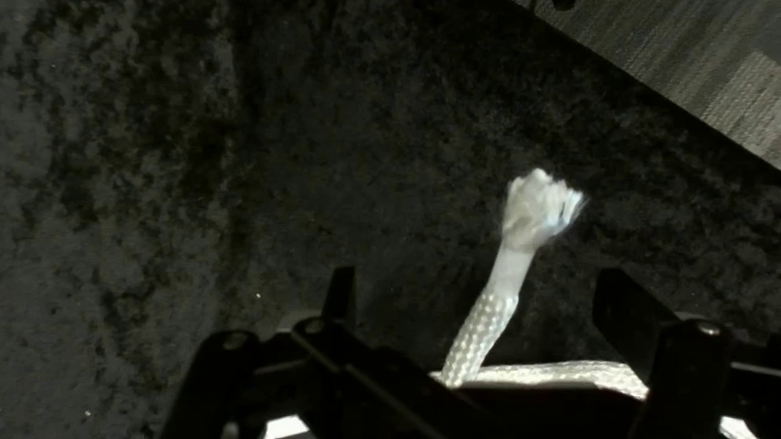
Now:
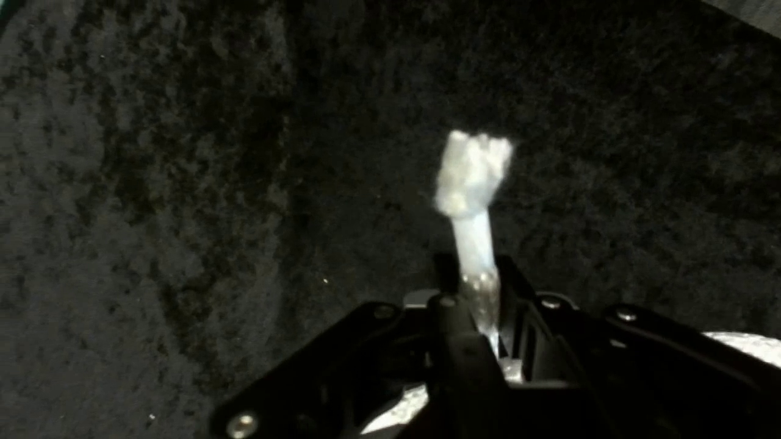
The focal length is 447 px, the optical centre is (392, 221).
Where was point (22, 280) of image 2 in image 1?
out of view
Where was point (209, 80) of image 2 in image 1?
[157, 98]
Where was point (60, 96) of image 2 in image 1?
[10, 101]
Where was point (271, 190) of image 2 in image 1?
[212, 208]
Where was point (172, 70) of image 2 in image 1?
[123, 85]
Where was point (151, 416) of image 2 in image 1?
[87, 412]
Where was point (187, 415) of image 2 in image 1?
[121, 414]
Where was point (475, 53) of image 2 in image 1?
[408, 94]
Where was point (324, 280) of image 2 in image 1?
[257, 295]
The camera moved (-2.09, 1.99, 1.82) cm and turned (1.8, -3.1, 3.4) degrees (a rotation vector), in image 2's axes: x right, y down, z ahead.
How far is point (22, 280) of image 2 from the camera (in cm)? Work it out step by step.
Match in image 1: out of view, so can't triangulate
Depth ≈ 21.9 cm
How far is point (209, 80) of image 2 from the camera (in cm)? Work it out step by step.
Match in image 1: (157, 98)
Lens distortion: small
Without the rotation = (157, 98) rotated by (-1.8, 3.1, -3.4) degrees = (182, 129)
Parallax in y = 129 − 80 = 49 px
Pixels from centre = 129 − 221 = -92 px
Depth = (focal length × move down − pixels from centre × move ahead) / parallax = (447 × 1.99 − (-92) × 1.82) / 49 = (889.53 − (-167.44)) / 49 = 1056.97 / 49 = 21.6 cm
